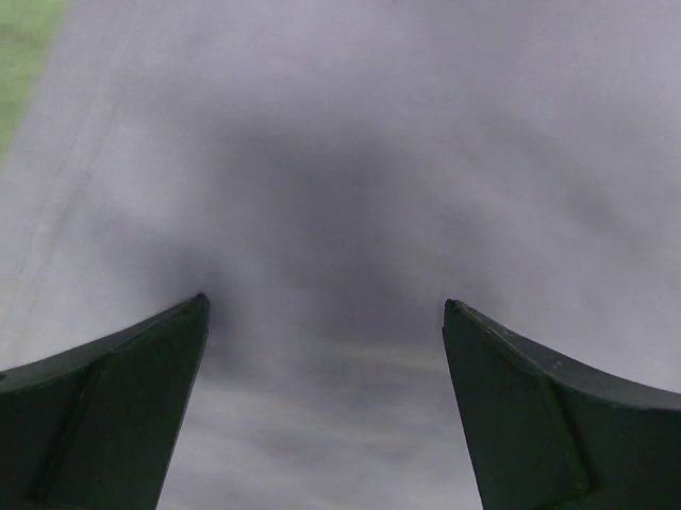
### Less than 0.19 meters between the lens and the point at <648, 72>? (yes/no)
yes

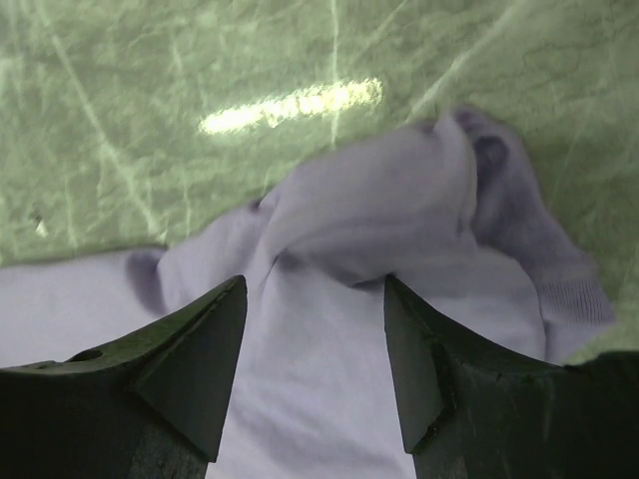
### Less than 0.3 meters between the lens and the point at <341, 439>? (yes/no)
yes

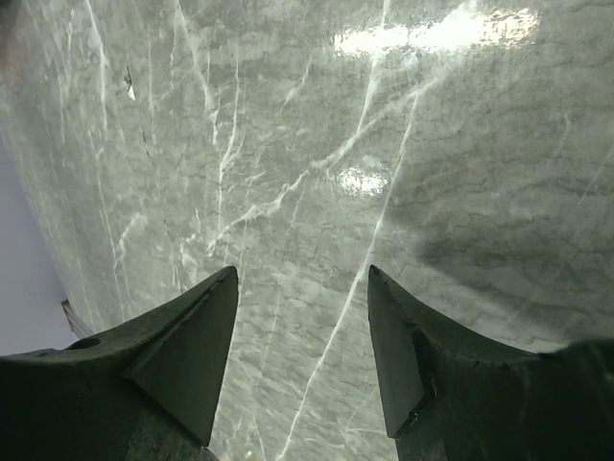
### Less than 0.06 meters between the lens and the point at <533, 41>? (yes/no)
no

